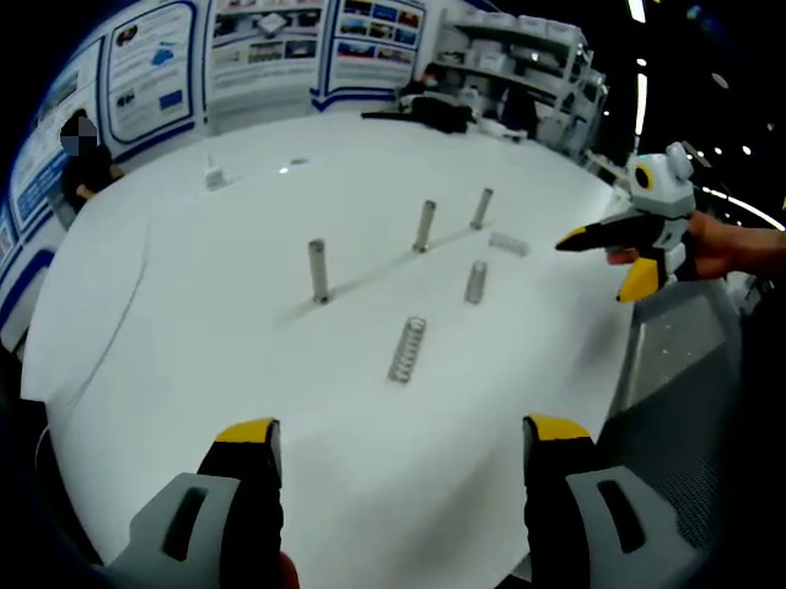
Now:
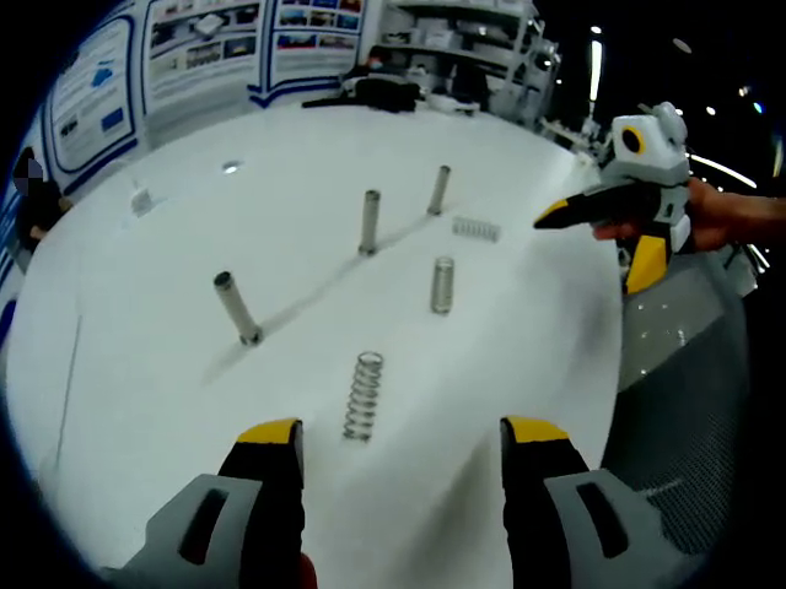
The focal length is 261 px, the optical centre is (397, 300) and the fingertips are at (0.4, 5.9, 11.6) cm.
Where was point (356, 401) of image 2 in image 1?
[401, 354]
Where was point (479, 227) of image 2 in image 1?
[511, 243]
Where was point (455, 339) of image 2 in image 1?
[481, 324]
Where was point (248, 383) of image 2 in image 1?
[315, 332]
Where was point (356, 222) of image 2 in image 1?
[412, 225]
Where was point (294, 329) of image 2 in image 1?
[357, 297]
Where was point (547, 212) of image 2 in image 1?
[567, 237]
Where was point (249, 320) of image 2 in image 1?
[325, 283]
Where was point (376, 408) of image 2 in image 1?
[415, 362]
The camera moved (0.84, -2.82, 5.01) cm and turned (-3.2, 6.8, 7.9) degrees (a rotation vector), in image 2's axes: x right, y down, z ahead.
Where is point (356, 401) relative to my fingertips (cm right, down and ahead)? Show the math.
Same point in image 1: (401, 354)
Lens distortion: too large to triangulate
Depth ≈ 14.3 cm
Right of the camera ≈ -2.4 cm
Down from the camera ≈ 6.0 cm
Offset = (right, down, depth) − fingertips = (-2.4, 6.0, 14.3) − (0.4, 5.9, 11.6) = (-2.8, 0.1, 2.7) cm
Is that point where the fingertips would close? no
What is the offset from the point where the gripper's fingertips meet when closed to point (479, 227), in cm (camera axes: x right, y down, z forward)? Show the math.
Same point in image 1: (511, 243)
Lens distortion: too large to triangulate
Depth ≈ 26.7 cm
Right of the camera ≈ 9.0 cm
Down from the camera ≈ -7.9 cm
Offset = (right, down, depth) − fingertips = (9.0, -7.9, 26.7) − (0.4, 5.9, 11.6) = (8.6, -13.8, 15.1) cm
Is that point where the fingertips would close? no
